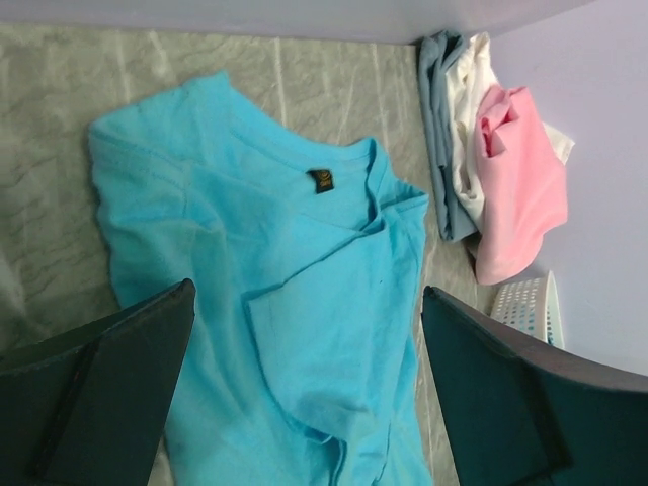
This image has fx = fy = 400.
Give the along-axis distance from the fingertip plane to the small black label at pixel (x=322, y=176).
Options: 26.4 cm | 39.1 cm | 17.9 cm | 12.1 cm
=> 12.1 cm
